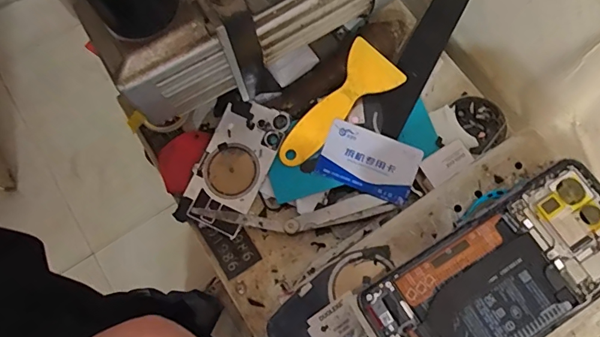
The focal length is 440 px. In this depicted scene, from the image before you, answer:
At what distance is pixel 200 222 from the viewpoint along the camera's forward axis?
40.7 cm

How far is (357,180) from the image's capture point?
40.0 cm

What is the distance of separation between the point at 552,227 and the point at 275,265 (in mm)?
227

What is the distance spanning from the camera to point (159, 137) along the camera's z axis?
44.0cm

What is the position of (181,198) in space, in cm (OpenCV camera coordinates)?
(-11.1, 2.8, 41.6)

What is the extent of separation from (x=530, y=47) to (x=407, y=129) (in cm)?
15.3

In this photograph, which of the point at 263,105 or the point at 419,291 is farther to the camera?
the point at 263,105

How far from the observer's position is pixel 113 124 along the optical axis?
5.214 feet

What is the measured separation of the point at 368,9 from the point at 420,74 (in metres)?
0.083

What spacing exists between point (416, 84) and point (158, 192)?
1.241 metres

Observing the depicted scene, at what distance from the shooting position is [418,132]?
1.362 feet

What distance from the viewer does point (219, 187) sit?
415 millimetres

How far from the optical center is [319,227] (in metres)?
0.398

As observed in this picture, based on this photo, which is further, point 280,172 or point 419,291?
point 280,172

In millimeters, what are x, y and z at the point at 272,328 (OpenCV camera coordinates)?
(-19, 112, 312)

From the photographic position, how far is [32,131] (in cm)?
161.4

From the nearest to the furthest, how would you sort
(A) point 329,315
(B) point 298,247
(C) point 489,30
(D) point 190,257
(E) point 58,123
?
(A) point 329,315
(B) point 298,247
(C) point 489,30
(D) point 190,257
(E) point 58,123

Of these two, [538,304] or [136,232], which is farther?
[136,232]

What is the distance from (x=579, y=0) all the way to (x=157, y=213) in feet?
4.474

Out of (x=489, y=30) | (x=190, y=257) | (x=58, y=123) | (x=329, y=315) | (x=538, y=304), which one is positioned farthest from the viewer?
(x=58, y=123)

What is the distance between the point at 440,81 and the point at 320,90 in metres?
0.124

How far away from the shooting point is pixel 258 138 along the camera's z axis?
42.0 cm

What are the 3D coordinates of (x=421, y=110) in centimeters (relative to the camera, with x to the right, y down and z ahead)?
(11.5, -5.5, 41.9)
